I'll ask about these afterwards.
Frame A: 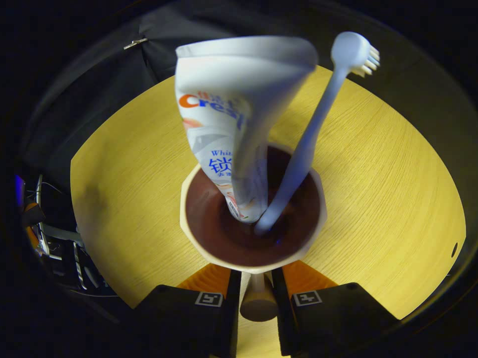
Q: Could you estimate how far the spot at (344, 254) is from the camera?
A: Approximately 13.7 centimetres
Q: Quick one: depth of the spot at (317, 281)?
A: Approximately 7.1 centimetres
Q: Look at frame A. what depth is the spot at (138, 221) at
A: Approximately 19.0 centimetres
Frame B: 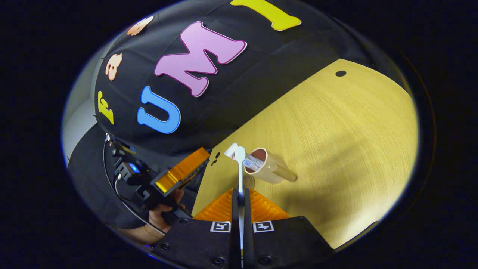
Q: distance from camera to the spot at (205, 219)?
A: Approximately 7.0 centimetres
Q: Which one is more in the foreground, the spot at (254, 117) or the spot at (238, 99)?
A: The spot at (238, 99)
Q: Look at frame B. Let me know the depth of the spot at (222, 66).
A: Approximately 41.8 centimetres
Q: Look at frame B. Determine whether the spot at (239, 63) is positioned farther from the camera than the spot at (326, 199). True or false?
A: True
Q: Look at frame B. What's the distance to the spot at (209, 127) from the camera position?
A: Approximately 71.4 centimetres
